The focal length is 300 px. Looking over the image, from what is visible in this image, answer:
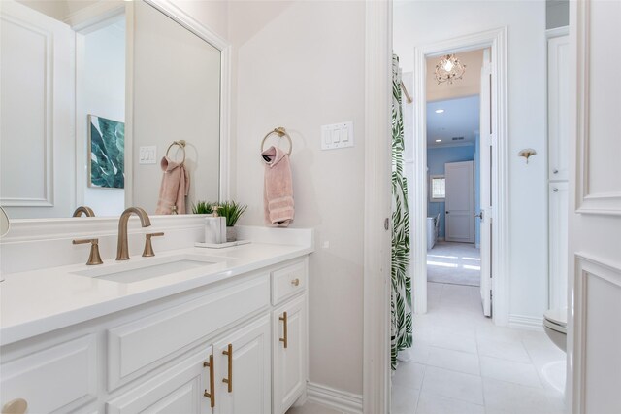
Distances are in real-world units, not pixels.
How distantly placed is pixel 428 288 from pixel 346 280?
2700 millimetres

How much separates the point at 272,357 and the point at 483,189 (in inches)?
102

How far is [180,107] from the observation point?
1562 mm

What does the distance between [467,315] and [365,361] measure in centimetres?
191

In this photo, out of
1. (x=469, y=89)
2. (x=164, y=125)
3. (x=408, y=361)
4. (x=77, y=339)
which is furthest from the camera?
(x=469, y=89)

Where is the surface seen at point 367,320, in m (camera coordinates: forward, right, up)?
(1.42, 0.27, -0.53)

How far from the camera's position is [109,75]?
1.22 meters

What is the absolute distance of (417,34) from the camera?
9.52 feet

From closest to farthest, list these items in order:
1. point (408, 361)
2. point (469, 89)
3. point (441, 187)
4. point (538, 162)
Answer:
1. point (408, 361)
2. point (538, 162)
3. point (469, 89)
4. point (441, 187)

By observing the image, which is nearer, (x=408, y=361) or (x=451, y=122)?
(x=408, y=361)

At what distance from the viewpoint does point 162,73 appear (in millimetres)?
1475

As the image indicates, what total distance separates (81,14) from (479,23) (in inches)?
118

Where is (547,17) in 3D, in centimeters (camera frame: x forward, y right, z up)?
(255, 202, 161)

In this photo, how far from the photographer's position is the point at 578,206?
1019 millimetres

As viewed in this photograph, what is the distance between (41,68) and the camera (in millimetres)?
1029

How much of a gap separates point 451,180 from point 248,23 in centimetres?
787

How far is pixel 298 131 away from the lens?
63.2 inches

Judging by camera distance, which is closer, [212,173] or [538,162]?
[212,173]

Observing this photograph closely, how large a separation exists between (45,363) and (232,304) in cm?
52

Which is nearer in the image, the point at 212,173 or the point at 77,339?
the point at 77,339

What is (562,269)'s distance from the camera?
8.03 feet

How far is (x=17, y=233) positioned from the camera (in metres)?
0.94

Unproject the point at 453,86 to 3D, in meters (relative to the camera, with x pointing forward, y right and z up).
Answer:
(4.56, 2.18, 1.82)
